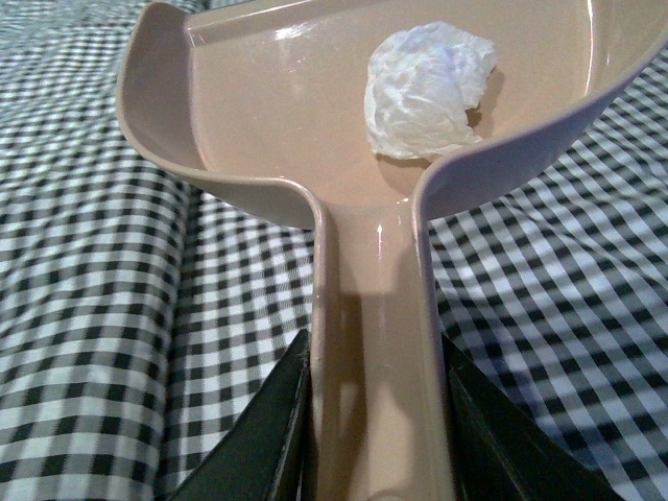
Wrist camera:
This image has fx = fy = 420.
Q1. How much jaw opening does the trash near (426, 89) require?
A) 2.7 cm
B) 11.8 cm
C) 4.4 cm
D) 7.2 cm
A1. C

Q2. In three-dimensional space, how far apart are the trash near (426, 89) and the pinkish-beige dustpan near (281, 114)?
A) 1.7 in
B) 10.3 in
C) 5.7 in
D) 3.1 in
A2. D

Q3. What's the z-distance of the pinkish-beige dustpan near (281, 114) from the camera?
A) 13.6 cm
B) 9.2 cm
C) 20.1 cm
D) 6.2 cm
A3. C

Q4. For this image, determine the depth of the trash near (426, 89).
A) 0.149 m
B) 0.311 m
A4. A

